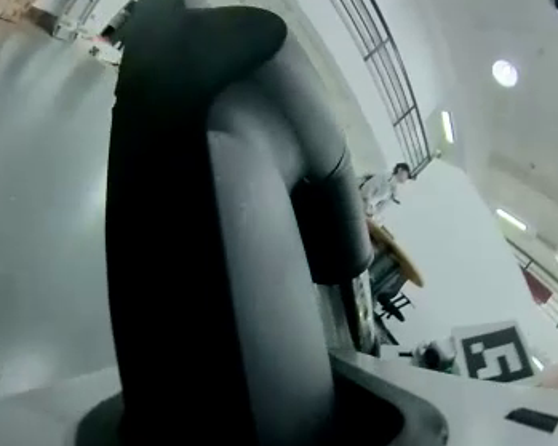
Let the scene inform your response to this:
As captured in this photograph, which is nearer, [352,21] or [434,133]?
[352,21]

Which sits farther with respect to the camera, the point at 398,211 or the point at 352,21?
the point at 398,211

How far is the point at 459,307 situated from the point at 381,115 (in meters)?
3.799

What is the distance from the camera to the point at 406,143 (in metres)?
5.155

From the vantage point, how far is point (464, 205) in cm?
462.8

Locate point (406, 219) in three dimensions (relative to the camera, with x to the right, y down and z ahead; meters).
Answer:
(2.910, -0.085, 5.204)

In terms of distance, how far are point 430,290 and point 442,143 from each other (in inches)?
160.55

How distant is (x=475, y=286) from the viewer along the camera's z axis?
3668 millimetres

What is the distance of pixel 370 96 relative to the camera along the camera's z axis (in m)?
4.006

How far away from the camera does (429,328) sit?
370.7 cm

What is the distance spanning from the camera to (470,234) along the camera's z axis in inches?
166.08

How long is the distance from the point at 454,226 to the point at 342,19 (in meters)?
4.397

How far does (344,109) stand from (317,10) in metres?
1.990

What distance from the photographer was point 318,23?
9.779 feet

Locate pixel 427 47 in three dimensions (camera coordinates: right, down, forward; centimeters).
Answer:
(318.0, -369.9, 406.8)

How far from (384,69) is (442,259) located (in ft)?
12.383

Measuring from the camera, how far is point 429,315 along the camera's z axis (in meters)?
3.833

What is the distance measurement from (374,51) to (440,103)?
2602 mm

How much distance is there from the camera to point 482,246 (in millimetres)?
3965

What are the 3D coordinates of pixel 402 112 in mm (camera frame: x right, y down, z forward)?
(2625, -2336, 4642)
